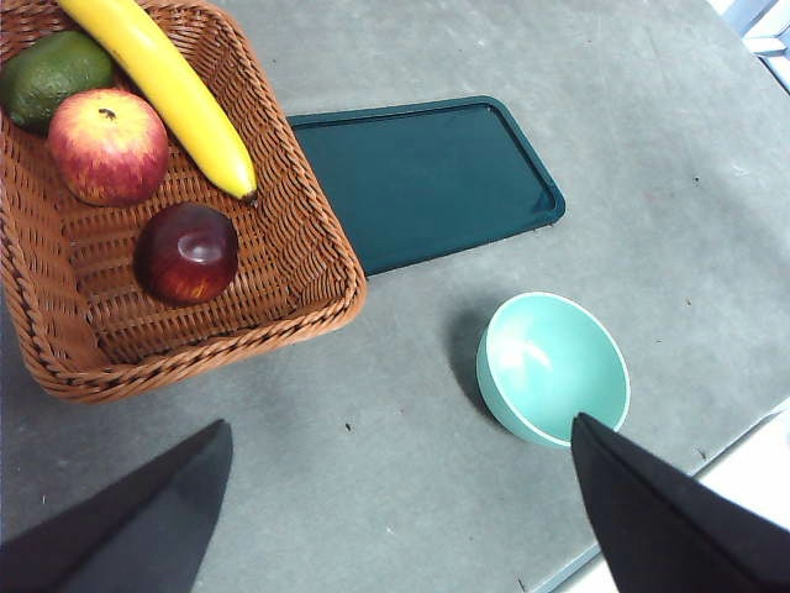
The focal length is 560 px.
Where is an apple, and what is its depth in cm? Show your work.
Position in the image: (110, 143)
Endpoints: (61, 172), (162, 121)
Apparent size = sqrt((162 - 61)^2 + (172 - 121)^2) = 113 px
Physical size ≈ 6.9 cm
Depth = focal length * physical size / apparent size = 560 * 6.9 / 113 = 34.2 cm
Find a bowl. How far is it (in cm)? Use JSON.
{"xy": [554, 367], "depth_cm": 46.8}
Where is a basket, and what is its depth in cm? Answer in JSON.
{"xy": [315, 298], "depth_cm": 39.0}
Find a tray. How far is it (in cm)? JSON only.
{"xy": [427, 180], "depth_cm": 52.4}
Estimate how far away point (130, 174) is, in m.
0.354
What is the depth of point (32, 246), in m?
0.323
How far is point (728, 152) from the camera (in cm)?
75.2
